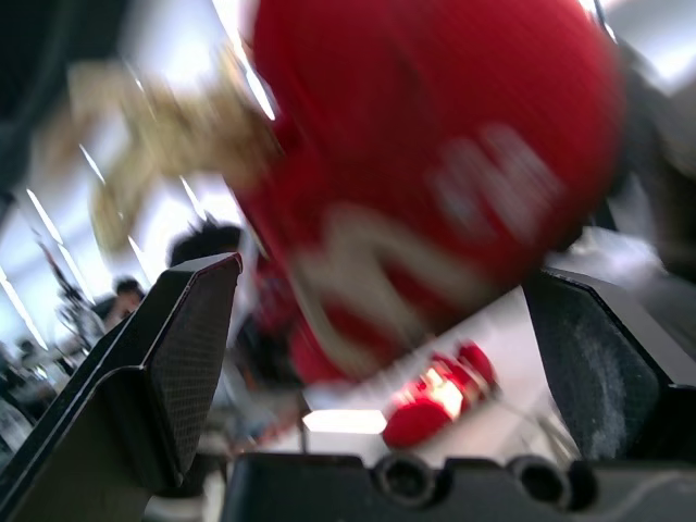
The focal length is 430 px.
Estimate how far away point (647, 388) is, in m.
0.06
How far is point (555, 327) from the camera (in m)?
0.09
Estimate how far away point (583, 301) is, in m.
0.08
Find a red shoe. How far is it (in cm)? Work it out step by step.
Pixel: (452, 385)
Opposite edges: (383, 434), (485, 356)
Size in the image = √((485 − 383)² + (434 − 356)²) = 128 px
Physical size ≈ 16.1 cm
Distance from the camera = focal length × physical size / size in the image = 430 × 16.1 / 128 = 54.1 cm
